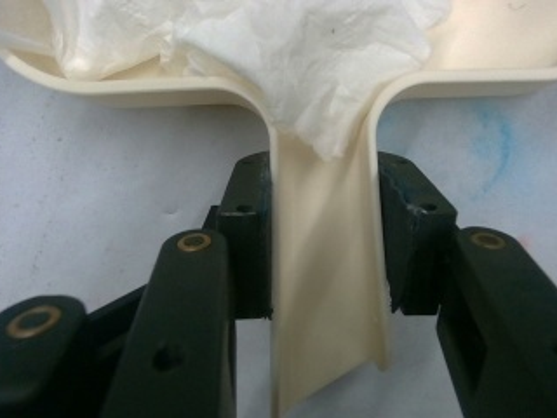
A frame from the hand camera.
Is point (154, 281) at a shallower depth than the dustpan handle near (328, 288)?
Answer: Yes.
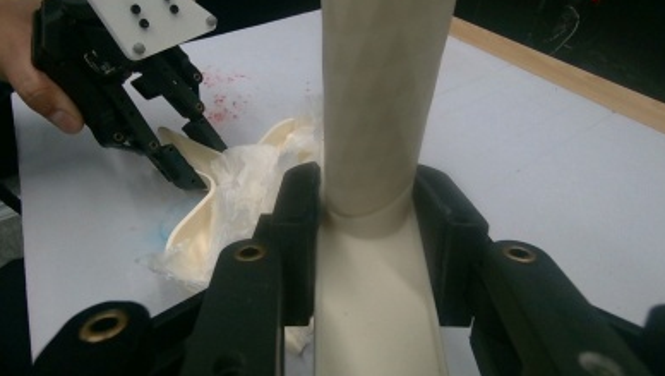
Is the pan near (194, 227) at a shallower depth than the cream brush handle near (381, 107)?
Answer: No.
